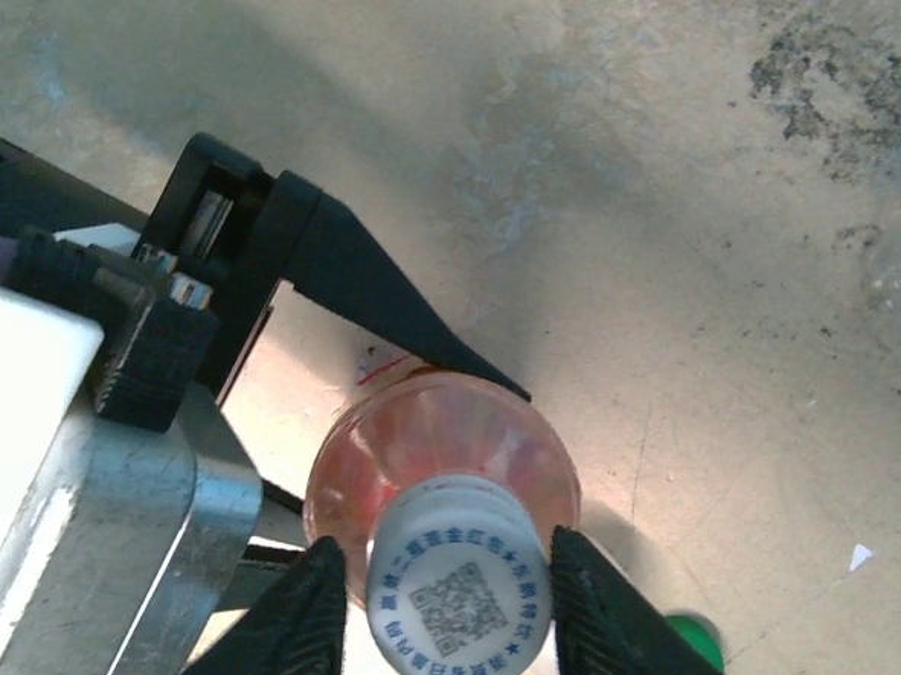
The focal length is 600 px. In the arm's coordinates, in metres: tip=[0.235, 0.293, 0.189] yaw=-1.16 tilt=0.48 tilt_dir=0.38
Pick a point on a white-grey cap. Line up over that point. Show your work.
White-grey cap: pixel (458, 605)
Going straight down, the gripper lands at: (448, 565)
Error right in the picture: about 0.001 m
Error up in the picture: about -0.005 m
Picture right, in the arm's axes = (cos(yaw), sin(yaw)) = (cos(-1.16), sin(-1.16)) = (0.399, -0.917)
Picture up, in the arm's axes = (-sin(yaw), cos(yaw)) = (0.917, 0.399)
Move = error right * picture right + error up * picture up = 0.001 * (0.399, -0.917) + (-0.005) * (0.917, 0.399) = (-0.004, -0.003) m
Goal = tip + move = (0.235, 0.293) + (-0.004, -0.003) = (0.231, 0.290) m
Distance to move = sqrt((-0.004)^2 + (-0.003)^2) = 0.005 m
Lined up to begin with (within 0.02 m)? 0.005 < 0.02, so yes
